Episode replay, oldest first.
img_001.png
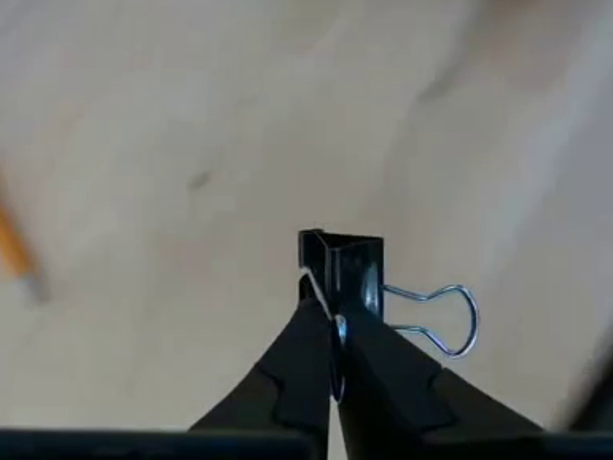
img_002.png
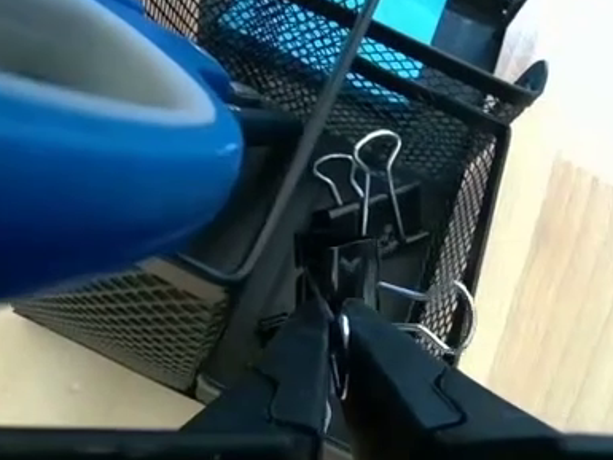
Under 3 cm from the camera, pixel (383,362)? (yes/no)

No.

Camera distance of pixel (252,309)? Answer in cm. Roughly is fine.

16 cm.

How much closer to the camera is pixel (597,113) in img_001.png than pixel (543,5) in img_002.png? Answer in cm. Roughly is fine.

9 cm.

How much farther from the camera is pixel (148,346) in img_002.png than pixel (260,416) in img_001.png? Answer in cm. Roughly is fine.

7 cm.

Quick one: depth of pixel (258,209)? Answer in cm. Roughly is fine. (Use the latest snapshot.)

17 cm.

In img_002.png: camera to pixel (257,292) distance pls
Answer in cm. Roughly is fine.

16 cm.

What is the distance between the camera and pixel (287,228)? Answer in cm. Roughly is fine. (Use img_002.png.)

17 cm.

